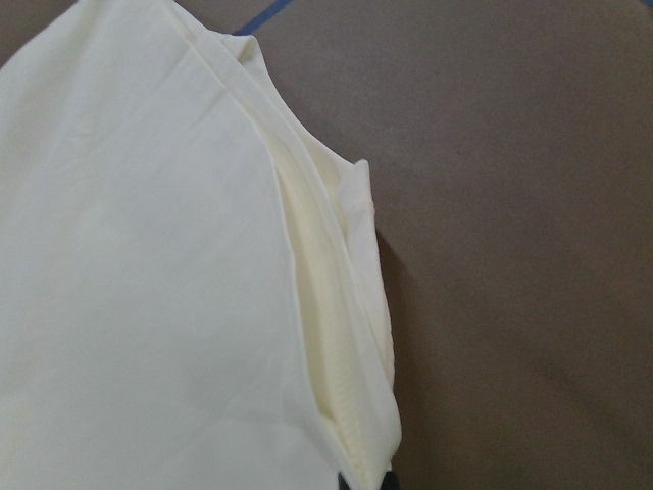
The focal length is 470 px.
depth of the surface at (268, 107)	307 mm
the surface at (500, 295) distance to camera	227 mm
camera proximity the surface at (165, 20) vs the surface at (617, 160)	The surface at (617, 160)
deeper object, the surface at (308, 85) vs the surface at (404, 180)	The surface at (308, 85)
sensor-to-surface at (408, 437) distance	217 mm
